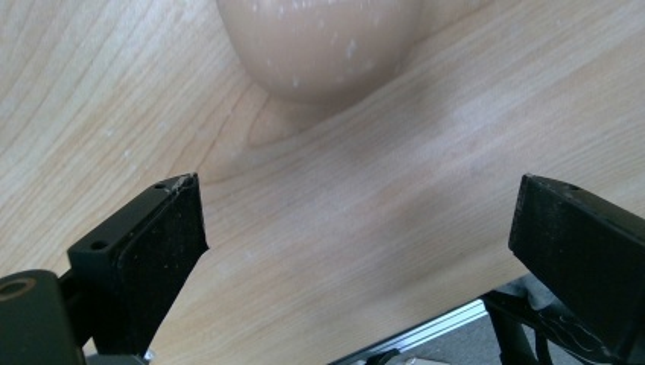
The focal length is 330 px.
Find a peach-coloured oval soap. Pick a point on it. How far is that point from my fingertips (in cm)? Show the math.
Where the fingertips would meet: pixel (350, 204), depth: about 11.4 cm
Peach-coloured oval soap: pixel (321, 49), depth: about 8.5 cm
Forward = object depth - fingertip depth = 8.5 - 11.4 = -2.9 cm
Right of the fingertips: about -1.0 cm
Down from the fingertips: about -4.2 cm
Straight-line distance = sqrt(forward^2 + right^2 + down^2) = sqrt((-2.9)^2 + (-1.0)^2 + (-4.2)^2) = 5.2 cm
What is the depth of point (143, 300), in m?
0.068
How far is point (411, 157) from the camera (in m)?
0.128
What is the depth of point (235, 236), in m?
0.148
